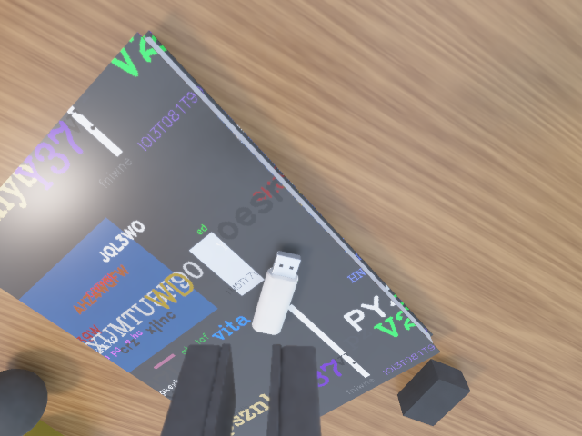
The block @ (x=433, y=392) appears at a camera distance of 9.8 inches.
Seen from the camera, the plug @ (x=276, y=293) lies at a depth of 7.9 inches.
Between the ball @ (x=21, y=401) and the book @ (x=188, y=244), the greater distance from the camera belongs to the ball.
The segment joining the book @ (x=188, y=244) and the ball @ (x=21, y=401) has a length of 6.0 inches.
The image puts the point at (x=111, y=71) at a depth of 6.3 inches.
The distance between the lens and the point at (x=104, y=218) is 7.6 inches.
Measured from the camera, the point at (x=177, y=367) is 9.5 inches away.
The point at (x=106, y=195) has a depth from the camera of 7.4 inches.
